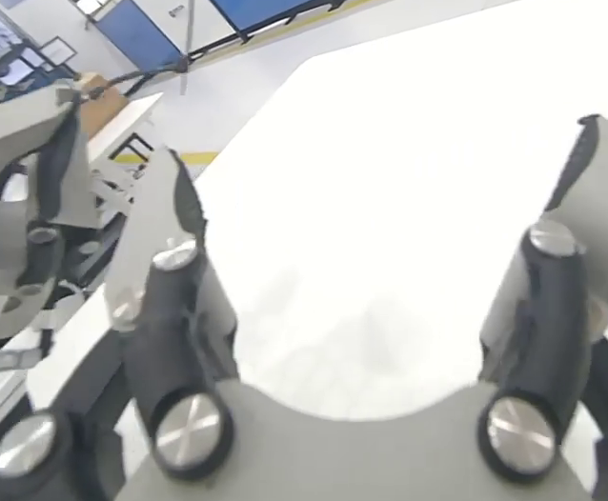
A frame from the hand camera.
Is the spot at (415,43) or is the spot at (519,227) the farther one from the camera?
A) the spot at (519,227)
B) the spot at (415,43)
-> B)
Camera-to-spot at (282,43) range?
A) 194 inches
B) 67 inches
C) 114 inches
-> C)
How far apart, point to point, are the spot at (282,43) and the spot at (263,124)?
A) 164 inches
B) 104 inches
C) 261 inches
D) 65 inches
-> B)
More than 20 inches between the camera and the spot at (263,124)?
A) No
B) Yes
-> B)
